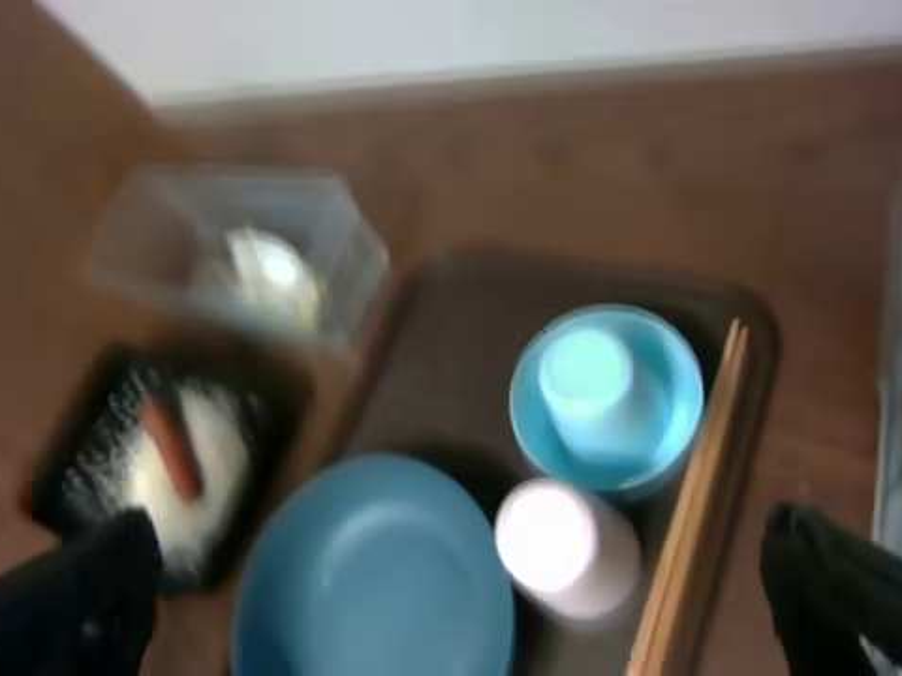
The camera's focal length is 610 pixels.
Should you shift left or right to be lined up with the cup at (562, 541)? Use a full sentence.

In this image, the cup at (562, 541) sits on the gripper's right.

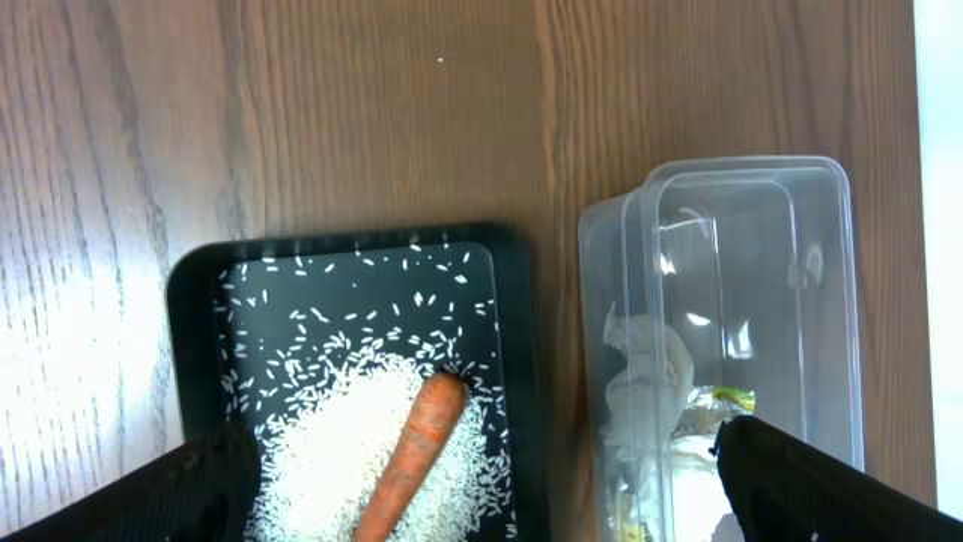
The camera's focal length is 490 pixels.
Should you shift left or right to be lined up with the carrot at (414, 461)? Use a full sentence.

In this image, the carrot at (414, 461) sits on the gripper's left.

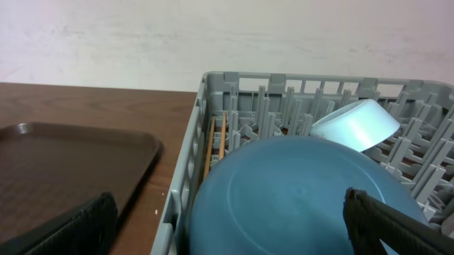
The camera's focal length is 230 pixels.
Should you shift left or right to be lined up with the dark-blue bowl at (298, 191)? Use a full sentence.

In this image, the dark-blue bowl at (298, 191) sits on the gripper's right.

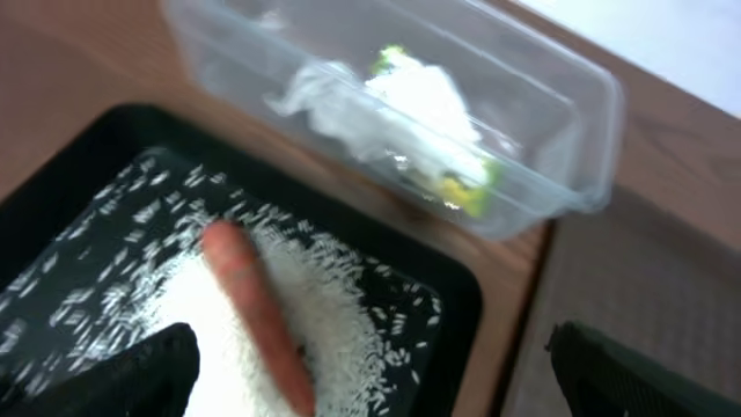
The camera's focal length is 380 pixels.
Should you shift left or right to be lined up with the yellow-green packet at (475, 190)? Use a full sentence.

In this image, the yellow-green packet at (475, 190) sits on the gripper's right.

